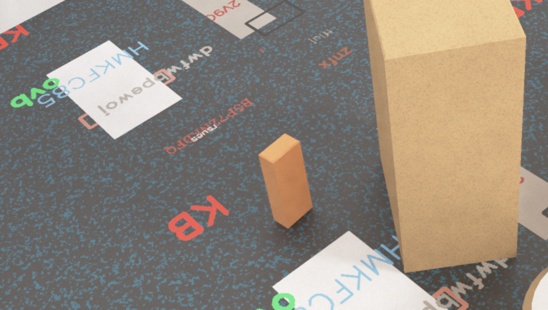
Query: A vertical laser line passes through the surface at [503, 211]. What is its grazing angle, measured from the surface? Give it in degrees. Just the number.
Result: 0
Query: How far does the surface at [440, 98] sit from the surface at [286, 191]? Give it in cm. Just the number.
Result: 13
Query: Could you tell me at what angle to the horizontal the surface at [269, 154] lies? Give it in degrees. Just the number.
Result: 1
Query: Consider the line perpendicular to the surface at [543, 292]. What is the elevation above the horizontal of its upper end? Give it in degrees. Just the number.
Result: 90
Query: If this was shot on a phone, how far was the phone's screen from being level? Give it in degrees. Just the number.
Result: 47
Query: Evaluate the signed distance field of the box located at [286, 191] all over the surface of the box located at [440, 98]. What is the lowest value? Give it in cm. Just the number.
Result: 4
